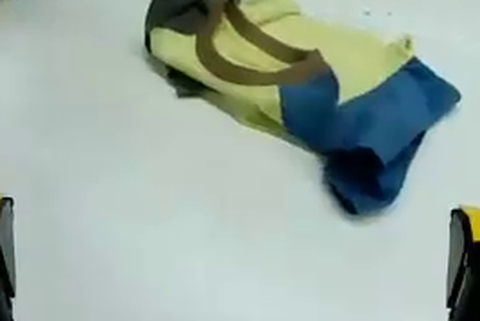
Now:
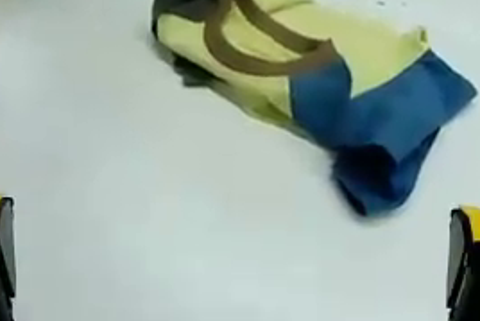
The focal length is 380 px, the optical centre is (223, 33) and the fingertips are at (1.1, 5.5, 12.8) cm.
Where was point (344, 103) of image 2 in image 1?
[332, 110]
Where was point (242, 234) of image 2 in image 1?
[238, 236]
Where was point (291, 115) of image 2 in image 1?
[281, 122]
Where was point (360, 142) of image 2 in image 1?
[349, 146]
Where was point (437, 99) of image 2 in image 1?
[423, 104]
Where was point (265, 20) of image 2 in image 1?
[255, 32]
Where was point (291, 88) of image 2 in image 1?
[281, 97]
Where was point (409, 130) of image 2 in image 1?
[395, 133]
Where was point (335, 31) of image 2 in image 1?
[322, 41]
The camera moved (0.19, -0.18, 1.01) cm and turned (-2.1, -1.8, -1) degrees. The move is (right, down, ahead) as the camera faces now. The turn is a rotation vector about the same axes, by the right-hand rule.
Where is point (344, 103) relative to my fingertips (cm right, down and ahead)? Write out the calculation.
Match in image 1: (332, 110)
Lens distortion: small
With the camera's turn undone = (332, 110) rotated by (2.1, 1.8, 1) degrees = (343, 98)
Disparity in y = 98 - 103 = -5 px, too small to triangulate
Depth by eye ≈ 26.8 cm
Right of the camera ≈ 9.0 cm
Down from the camera ≈ 5.2 cm
Offset = (right, down, depth) - fingertips = (9.0, 5.2, 26.8) - (1.1, 5.5, 12.8) = (7.9, -0.3, 14.0) cm
Between the fingers? no
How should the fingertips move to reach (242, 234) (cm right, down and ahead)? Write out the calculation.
Match in image 1: (238, 236)
Lens distortion: too large to triangulate
Depth by eye ≈ 20.6 cm
Right of the camera ≈ 1.2 cm
Down from the camera ≈ 12.1 cm
Offset = (right, down, depth) - fingertips = (1.2, 12.1, 20.6) - (1.1, 5.5, 12.8) = (0.1, 6.6, 7.8) cm
Between the fingers? no
